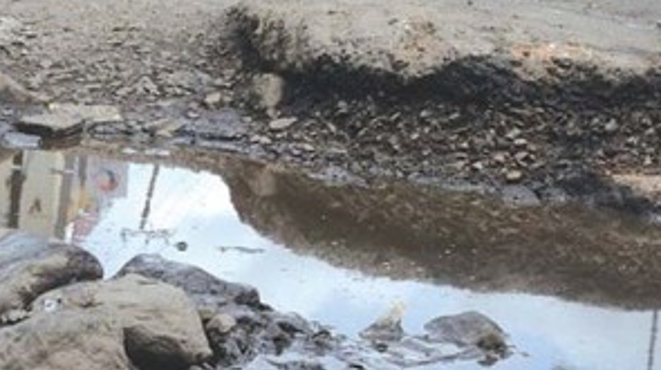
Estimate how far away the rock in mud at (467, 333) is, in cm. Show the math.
Opposite edges: (427, 322), (510, 353)
Real size ~ 22.2 cm
Size in pixels = sqrt((510 - 427)**2 + (353 - 322)**2) = 89 px
Focal length ~ 1320 px
Depth = focal length * real size / size in pixels = 1320 * 22.2 / 89 = 329.3 cm
